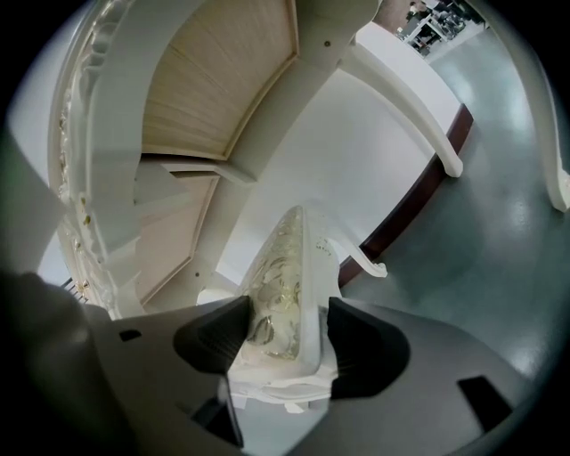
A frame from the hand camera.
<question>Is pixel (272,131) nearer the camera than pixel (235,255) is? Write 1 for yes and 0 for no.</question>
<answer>1</answer>
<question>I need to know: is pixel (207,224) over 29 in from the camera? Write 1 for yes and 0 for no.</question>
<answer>0</answer>
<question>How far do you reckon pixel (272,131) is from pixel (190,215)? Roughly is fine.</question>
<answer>11 in</answer>
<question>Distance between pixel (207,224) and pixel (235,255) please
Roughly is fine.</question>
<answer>Roughly 8 in in a straight line.</answer>
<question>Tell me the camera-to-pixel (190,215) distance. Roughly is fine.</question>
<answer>Close to 11 in.</answer>
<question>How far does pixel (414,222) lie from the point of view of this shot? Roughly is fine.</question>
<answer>Around 16 in.</answer>
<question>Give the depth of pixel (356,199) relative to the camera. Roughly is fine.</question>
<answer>About 16 in.</answer>
